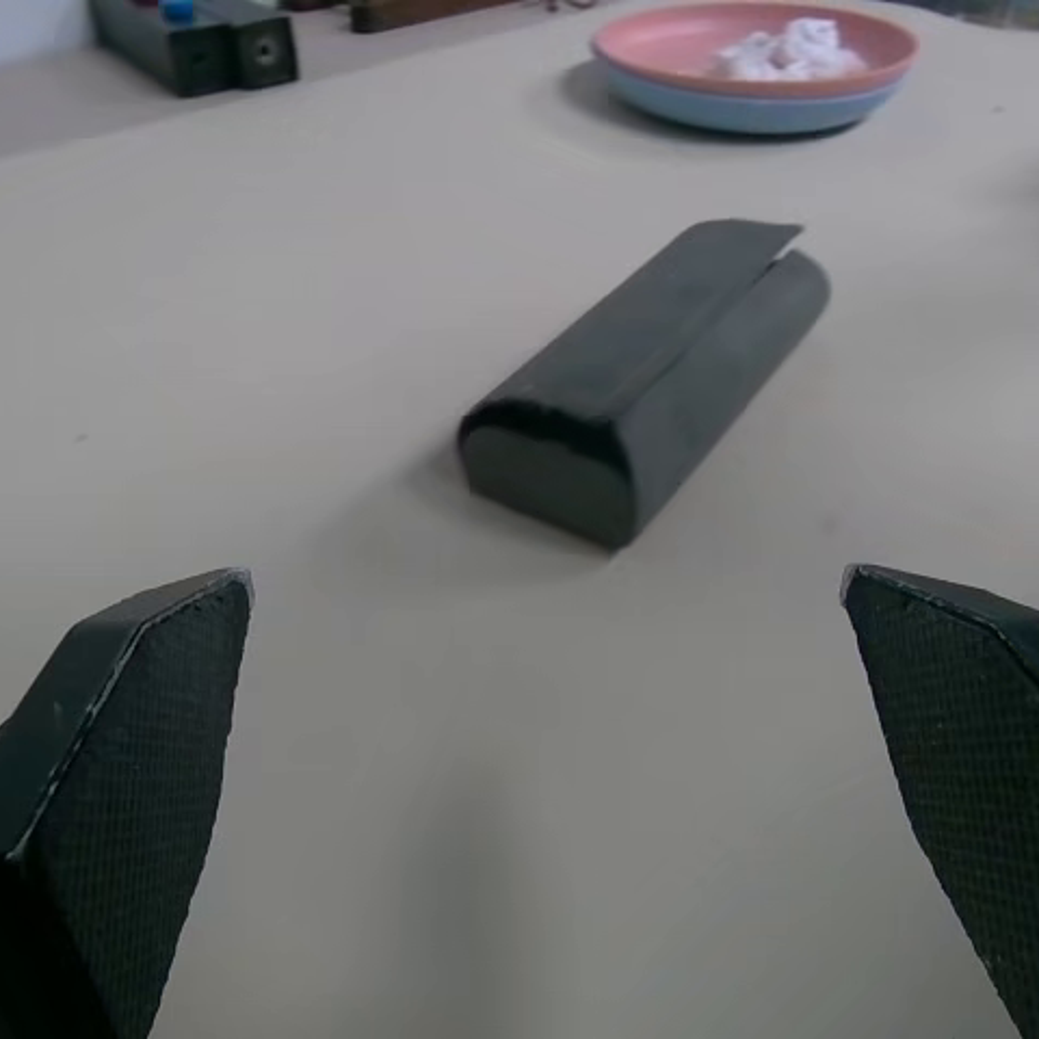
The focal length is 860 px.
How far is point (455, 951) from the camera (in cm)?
15.3
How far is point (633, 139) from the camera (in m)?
0.48
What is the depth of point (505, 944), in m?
0.15
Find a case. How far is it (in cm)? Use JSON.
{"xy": [646, 386], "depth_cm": 23.3}
